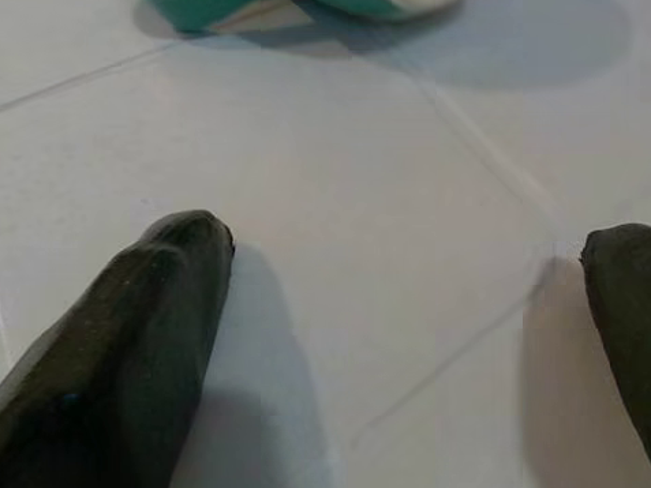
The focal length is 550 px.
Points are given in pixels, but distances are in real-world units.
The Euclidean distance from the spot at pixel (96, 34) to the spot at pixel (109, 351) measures 108 mm.
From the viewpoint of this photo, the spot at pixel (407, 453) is 90 mm away.
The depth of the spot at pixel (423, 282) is 107 mm.
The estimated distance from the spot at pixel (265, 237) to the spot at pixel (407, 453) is 48 mm.
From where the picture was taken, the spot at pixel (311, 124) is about 129 mm away.
